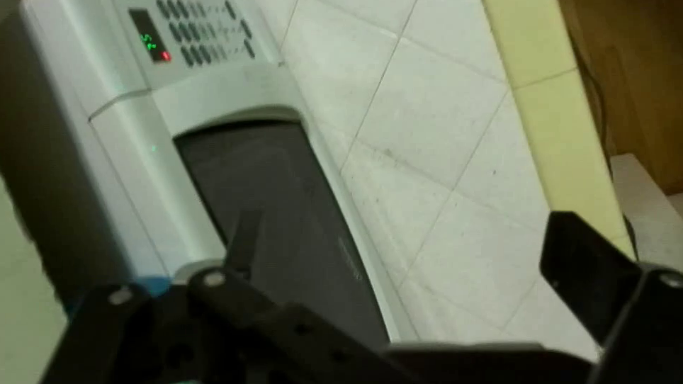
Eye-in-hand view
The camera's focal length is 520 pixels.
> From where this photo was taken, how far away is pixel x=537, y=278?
52.0 centimeters
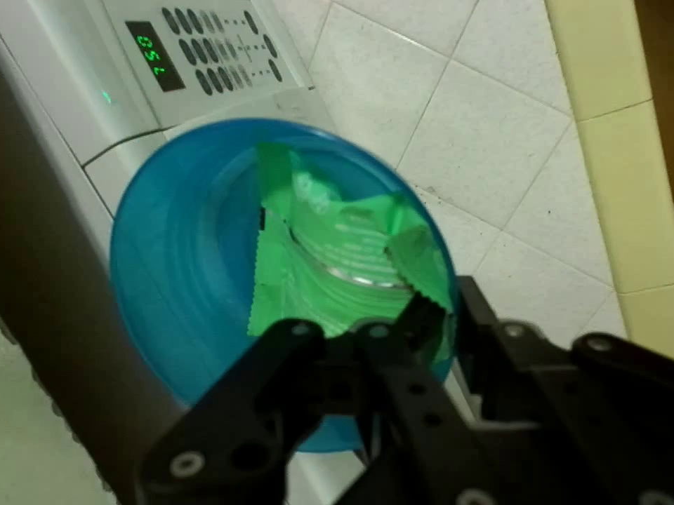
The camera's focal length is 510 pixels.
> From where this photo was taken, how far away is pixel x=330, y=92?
45.5 centimeters
